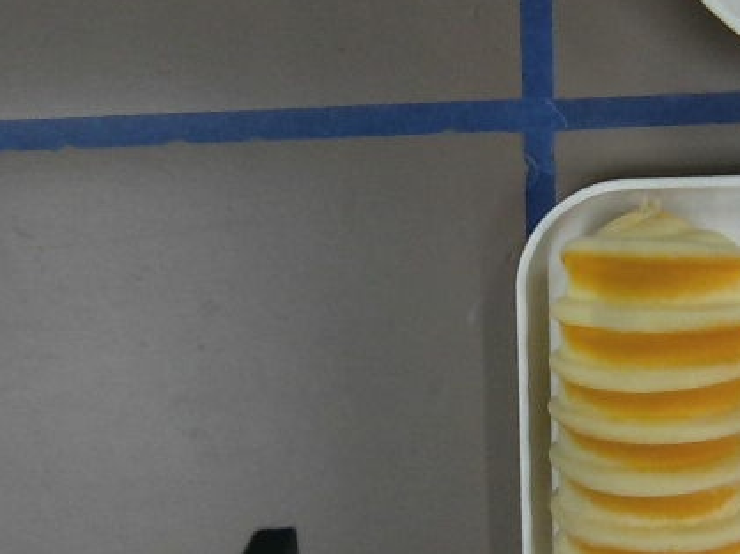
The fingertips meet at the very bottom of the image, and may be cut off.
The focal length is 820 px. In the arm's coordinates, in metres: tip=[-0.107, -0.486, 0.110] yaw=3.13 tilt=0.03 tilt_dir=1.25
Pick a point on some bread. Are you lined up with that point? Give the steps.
Bread: pixel (661, 441)
Spot straight below the gripper: (523, 380)
Gap right in the image ≈ 0.038 m
Gap up in the image ≈ -0.010 m
Image right, in the arm's axes = (cos(yaw), sin(yaw)) = (cos(3.13), sin(3.13)) = (-1.000, 0.012)
Image up, in the arm's axes = (-sin(yaw), cos(yaw)) = (-0.012, -1.000)
Move = gap right × image right + gap up × image up = 0.038 × (-1.000, 0.012) + (-0.010) × (-0.012, -1.000) = (-0.038, 0.010) m
New position = tip + move = (-0.107, -0.486) + (-0.038, 0.010) = (-0.145, -0.476) m
Distance to move = √((-0.038)² + 0.010²) = 0.039 m
Lined up (within 0.02 m)? 0.039 ≥ 0.02, so no
